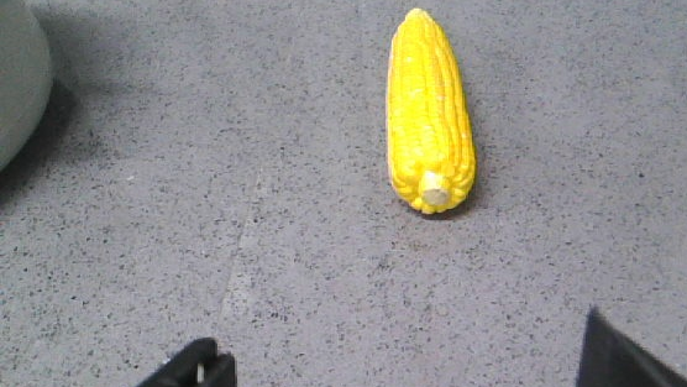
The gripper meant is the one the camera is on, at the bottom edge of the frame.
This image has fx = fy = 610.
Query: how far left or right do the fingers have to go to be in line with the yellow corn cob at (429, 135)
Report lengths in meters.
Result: right by 0.016 m
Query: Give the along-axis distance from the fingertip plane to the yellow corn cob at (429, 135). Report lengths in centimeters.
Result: around 23.3 cm
